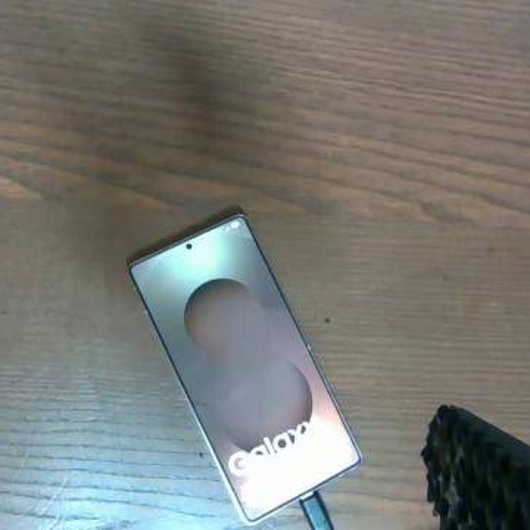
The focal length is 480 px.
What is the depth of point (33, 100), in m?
0.287
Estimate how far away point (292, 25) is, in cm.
31.6
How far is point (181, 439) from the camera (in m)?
0.273
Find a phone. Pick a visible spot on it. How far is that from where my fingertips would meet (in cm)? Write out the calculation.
Where the fingertips would meet: pixel (206, 434), depth ≈ 9.5 cm
Phone: pixel (261, 398), depth ≈ 27.2 cm
Forward = object depth − fingertip depth = 27.2 − 9.5 = 17.7 cm
Right of the fingertips ≈ 2.9 cm
Down from the fingertips ≈ 4.2 cm
Distance = √(forward² + right² + down²) = √(17.7² + 2.9² + 4.2²) = 18.4 cm
